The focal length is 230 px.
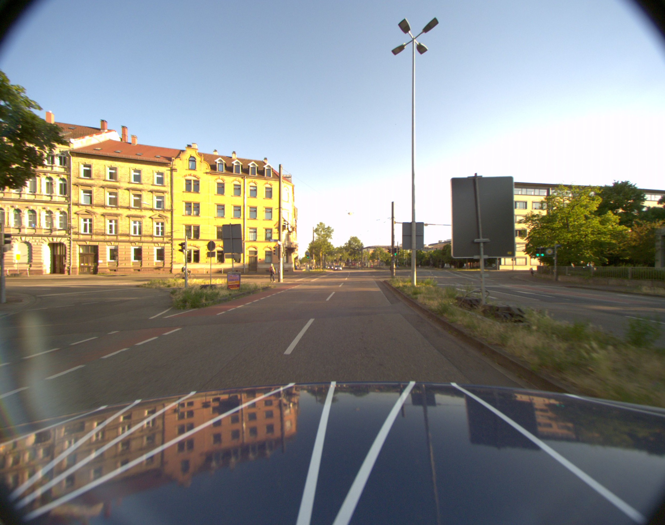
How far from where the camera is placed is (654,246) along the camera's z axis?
22.1m

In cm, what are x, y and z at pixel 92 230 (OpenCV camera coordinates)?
(-3165, -452, 3065)

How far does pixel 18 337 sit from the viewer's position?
238 inches

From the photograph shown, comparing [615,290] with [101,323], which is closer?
[101,323]

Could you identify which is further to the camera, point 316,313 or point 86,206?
point 86,206

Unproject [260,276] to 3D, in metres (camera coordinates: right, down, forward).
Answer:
(-9.09, 1.47, 29.04)

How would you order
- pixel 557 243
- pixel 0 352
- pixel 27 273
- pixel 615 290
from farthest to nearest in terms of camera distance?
pixel 27 273
pixel 557 243
pixel 615 290
pixel 0 352

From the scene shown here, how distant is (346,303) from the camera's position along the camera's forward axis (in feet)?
32.9

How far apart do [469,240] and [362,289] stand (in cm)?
979

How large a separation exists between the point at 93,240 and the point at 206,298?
33.6 metres

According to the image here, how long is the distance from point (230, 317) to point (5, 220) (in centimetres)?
4239

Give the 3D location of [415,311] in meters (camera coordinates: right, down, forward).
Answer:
(2.70, 1.55, 7.76)

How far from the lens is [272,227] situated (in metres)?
37.6

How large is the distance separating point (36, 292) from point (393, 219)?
2770cm

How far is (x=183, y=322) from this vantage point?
23.4 ft

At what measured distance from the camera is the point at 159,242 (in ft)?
107

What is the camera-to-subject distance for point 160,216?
32.9 meters

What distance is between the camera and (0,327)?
7.26 meters

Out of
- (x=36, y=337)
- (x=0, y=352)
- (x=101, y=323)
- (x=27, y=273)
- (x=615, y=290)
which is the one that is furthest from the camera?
(x=27, y=273)

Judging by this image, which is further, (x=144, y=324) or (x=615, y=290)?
(x=615, y=290)

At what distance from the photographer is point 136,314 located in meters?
8.56

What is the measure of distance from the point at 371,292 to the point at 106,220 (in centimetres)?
3760

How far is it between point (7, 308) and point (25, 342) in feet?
25.7
